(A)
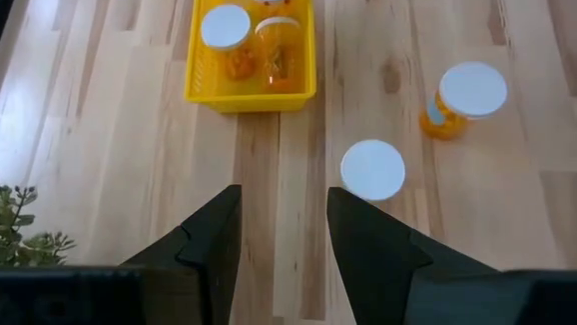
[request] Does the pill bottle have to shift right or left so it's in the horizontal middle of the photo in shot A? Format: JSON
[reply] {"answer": "left"}
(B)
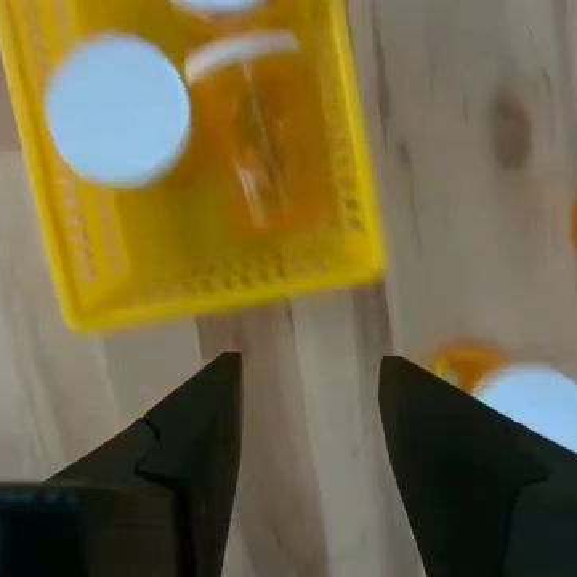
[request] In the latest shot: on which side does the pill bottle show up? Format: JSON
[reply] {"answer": "right"}
